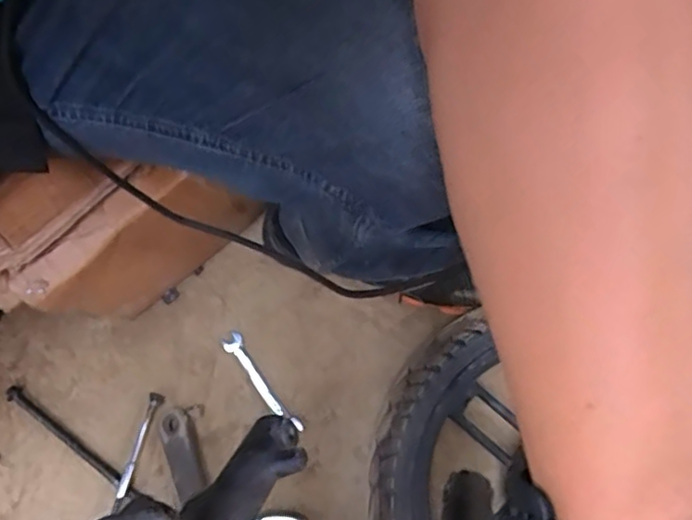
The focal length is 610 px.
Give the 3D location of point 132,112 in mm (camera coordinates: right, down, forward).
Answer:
(-115, -79, 329)

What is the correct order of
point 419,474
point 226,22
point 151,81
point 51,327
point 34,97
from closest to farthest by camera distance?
point 226,22
point 151,81
point 34,97
point 419,474
point 51,327

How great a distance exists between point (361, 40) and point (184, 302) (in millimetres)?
499

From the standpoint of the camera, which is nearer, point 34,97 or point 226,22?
point 226,22

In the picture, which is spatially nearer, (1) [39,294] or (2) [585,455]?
(2) [585,455]

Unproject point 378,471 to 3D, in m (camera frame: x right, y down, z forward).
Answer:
(0.031, 0.199, 0.576)

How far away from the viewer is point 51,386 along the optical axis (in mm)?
650

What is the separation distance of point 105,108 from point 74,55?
0.03 m

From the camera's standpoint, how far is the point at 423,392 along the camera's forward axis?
58.1 cm

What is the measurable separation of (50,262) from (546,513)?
0.42 metres

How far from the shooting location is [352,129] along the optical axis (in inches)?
9.42

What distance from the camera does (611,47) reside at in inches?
5.51

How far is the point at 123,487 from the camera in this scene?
0.61 meters

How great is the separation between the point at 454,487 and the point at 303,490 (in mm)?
269

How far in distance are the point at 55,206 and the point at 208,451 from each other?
30.6 cm

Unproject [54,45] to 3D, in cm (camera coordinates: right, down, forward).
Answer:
(-15.6, -11.4, 32.6)

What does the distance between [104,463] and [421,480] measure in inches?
12.77

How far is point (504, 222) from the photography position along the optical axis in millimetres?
168

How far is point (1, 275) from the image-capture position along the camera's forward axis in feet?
1.49

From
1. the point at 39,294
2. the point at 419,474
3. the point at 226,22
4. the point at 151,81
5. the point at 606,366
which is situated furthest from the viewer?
the point at 419,474

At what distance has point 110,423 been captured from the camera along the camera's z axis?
643 millimetres

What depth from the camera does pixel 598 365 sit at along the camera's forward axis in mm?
157
